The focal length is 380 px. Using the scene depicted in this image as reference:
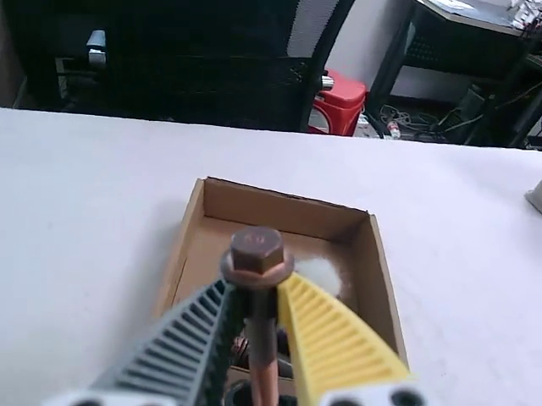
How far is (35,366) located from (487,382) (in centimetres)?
32.5

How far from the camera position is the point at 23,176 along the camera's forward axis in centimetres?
36.9

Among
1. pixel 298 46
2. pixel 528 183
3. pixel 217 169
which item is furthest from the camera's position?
pixel 298 46

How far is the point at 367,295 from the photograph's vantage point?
0.31 metres

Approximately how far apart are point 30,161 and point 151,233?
0.512ft

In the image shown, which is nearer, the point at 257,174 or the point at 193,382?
the point at 193,382

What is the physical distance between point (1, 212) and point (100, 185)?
8.7cm

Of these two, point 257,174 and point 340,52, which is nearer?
point 257,174

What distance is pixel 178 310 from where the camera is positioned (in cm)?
10.2

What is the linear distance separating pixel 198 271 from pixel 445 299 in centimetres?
22.7

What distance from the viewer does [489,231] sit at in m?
0.46

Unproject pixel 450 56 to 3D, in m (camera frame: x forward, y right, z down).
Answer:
(1.944, 0.906, -0.751)

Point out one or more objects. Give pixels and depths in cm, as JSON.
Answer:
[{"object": "bolt", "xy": [257, 254], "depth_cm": 11.3}]

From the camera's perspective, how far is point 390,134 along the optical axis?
6.612 feet

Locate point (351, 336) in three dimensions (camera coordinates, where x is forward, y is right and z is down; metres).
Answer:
(0.093, 0.019, 0.032)

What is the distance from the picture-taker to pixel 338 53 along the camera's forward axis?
2097mm

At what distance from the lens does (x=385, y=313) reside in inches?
10.97

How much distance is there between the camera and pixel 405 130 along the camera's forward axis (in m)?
2.12
